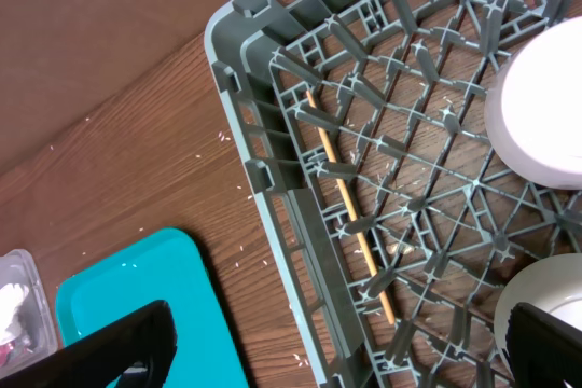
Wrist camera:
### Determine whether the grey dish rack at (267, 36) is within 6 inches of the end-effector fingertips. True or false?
False.

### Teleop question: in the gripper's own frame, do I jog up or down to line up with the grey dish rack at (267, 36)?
Up.

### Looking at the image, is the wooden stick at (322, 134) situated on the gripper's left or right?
Left.

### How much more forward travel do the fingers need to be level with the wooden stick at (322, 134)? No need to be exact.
26 centimetres.

